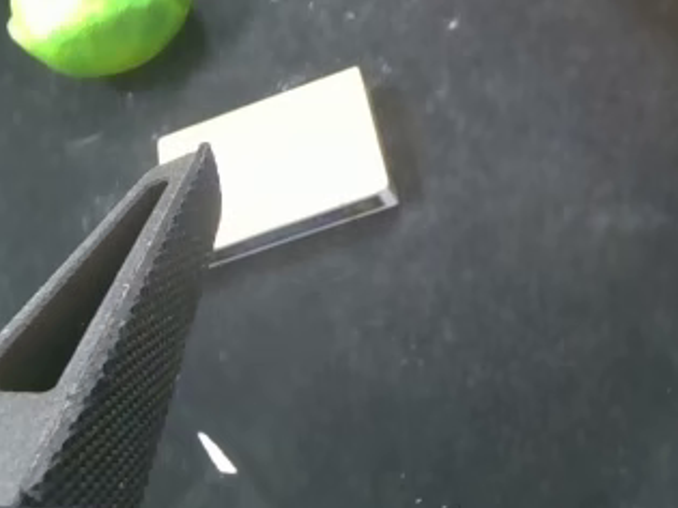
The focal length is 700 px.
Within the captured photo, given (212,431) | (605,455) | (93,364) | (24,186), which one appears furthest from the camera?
(24,186)

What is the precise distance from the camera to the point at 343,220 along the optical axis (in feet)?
0.973

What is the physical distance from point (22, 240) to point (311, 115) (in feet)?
0.505

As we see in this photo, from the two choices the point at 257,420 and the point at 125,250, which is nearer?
the point at 125,250

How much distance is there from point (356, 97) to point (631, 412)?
6.51 inches

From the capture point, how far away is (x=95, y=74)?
34.9 centimetres

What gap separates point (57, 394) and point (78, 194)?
0.289 meters

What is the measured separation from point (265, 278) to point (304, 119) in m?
0.070

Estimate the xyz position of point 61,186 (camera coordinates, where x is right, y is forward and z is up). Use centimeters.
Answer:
(-13.3, 35.4, 3.3)

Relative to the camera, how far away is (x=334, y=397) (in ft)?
0.892

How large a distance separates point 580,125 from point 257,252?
0.146m

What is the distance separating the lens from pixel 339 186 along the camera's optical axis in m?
0.285

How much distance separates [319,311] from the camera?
287 mm

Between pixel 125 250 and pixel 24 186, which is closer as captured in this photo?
pixel 125 250

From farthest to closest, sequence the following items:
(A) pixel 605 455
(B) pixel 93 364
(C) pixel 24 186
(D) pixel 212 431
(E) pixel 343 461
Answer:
(C) pixel 24 186 → (D) pixel 212 431 → (E) pixel 343 461 → (A) pixel 605 455 → (B) pixel 93 364

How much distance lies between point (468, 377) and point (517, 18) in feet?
0.535

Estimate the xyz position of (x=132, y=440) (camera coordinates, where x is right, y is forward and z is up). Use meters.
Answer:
(-0.025, 0.090, -0.023)

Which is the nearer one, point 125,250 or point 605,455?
point 125,250

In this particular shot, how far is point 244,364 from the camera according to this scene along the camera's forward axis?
11.39 inches

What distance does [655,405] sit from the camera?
0.232 metres

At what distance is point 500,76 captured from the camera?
29.7 centimetres

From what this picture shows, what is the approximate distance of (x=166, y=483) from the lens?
0.927 feet

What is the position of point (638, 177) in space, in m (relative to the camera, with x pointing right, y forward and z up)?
(0.117, 0.260, 0.030)
